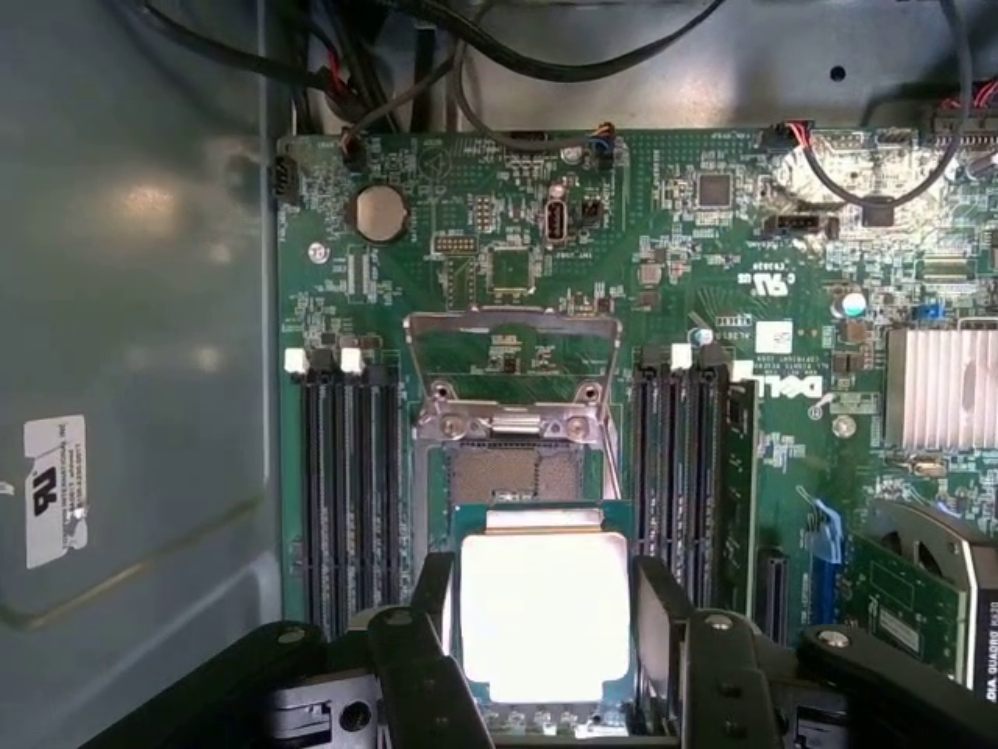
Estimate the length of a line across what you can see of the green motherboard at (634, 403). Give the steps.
True size ≈ 23.2 cm
Opposite edges: (281, 403), (913, 403)
Apparent size = 913 − 281 = 632 px
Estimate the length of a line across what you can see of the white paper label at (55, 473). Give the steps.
True size ≈ 3.0 cm
Opposite edges: (54, 419), (57, 559)
Apparent size = √((57 − 54)² + (559 − 419)²) = 140 px
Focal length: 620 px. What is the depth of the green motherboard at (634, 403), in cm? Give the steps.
Depth = focal length × true size ÷ apparent size = 620 × 23.2 ÷ 632 = 22.8 cm
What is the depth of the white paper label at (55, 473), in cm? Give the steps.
Depth = focal length × true size ÷ apparent size = 620 × 3.0 ÷ 140 = 13.3 cm
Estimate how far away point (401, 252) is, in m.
0.233
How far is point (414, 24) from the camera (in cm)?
24.3
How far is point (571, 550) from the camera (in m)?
0.139
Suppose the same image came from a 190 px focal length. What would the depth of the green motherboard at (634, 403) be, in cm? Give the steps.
Depth = focal length × true size ÷ apparent size = 190 × 23.2 ÷ 632 = 7.0 cm
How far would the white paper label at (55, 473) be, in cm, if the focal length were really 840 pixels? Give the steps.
Depth = focal length × true size ÷ apparent size = 840 × 3.0 ÷ 140 = 18.0 cm
